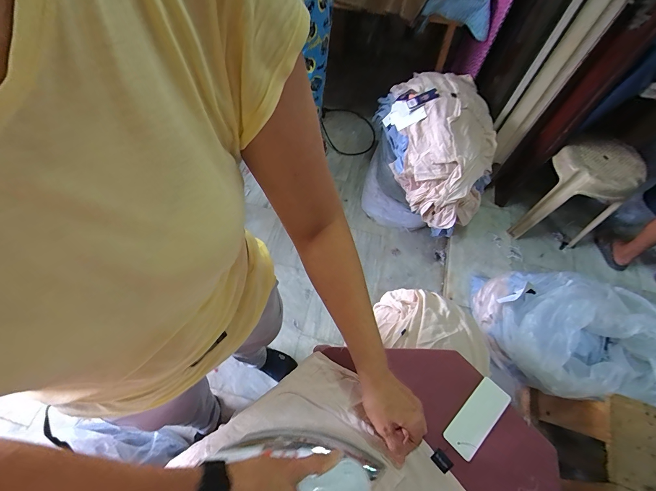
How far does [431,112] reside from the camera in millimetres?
1156

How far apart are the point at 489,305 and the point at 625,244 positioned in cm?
86.4

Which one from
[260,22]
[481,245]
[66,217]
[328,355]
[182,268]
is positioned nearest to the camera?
[66,217]

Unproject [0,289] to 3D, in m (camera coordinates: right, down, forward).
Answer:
(-0.174, 0.023, 0.159)

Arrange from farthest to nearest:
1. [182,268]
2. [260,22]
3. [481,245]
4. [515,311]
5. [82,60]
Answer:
[481,245]
[515,311]
[182,268]
[260,22]
[82,60]

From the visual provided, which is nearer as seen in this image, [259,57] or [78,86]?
[78,86]

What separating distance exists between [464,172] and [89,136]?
121.0cm

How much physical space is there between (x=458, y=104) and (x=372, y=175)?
484mm

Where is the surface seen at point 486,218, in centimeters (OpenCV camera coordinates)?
(84.5, -14.6, 159.7)

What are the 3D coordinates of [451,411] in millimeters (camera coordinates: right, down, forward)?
(190, 256, 462)

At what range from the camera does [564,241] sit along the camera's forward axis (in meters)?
1.48

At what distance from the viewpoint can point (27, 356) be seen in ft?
0.60

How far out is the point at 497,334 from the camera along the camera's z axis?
1.08 meters

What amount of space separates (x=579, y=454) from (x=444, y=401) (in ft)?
3.27

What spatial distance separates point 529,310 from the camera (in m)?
1.04

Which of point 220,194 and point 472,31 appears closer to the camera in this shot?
point 220,194

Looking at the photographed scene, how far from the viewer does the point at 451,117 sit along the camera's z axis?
1.12m

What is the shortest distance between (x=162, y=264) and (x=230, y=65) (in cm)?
14.9

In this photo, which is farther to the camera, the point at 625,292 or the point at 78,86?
the point at 625,292

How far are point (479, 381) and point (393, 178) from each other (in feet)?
3.20

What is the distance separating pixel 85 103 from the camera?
0.16 meters

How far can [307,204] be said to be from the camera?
33.4cm

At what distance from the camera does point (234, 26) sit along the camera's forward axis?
0.18 metres
